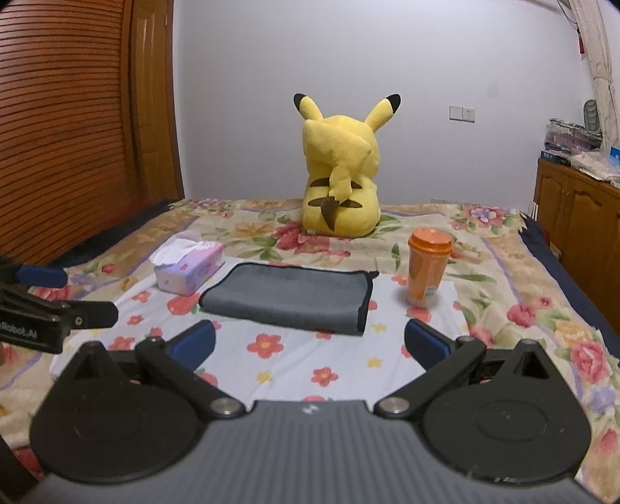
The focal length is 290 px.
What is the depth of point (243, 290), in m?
0.545
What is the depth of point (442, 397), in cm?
5.6
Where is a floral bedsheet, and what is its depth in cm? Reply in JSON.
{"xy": [508, 298], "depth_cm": 53.1}
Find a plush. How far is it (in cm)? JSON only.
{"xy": [341, 149], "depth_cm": 72.3}
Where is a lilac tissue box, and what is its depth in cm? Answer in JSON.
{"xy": [184, 277], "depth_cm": 52.5}
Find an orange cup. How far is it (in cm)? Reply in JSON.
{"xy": [429, 245], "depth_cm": 44.9}
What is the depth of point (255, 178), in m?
1.919
